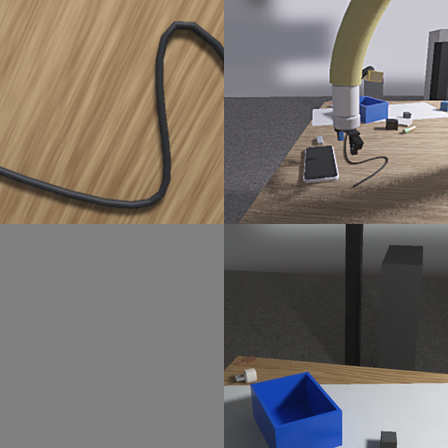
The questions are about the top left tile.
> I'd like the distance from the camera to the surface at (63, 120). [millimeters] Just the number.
187
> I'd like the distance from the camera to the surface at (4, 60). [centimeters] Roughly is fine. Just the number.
18
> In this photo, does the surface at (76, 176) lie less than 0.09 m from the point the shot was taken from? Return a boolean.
False
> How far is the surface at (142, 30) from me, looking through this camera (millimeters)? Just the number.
184
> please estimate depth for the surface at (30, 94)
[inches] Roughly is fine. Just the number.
7
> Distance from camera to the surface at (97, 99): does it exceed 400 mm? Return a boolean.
False
